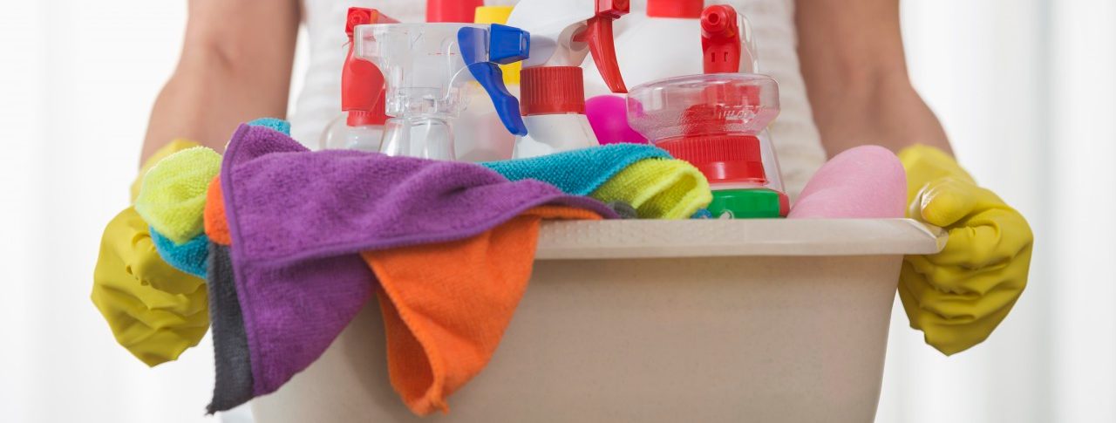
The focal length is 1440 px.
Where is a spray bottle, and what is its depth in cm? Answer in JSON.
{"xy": [439, 79], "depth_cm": 88.8}
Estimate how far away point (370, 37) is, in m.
0.89
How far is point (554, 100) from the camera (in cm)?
90.3
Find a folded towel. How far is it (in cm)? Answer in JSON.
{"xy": [333, 226], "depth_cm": 71.8}
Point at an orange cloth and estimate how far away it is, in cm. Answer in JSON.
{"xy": [453, 304], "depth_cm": 72.2}
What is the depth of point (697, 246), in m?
0.75
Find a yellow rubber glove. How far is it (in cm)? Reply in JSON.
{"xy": [146, 286], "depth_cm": 93.0}
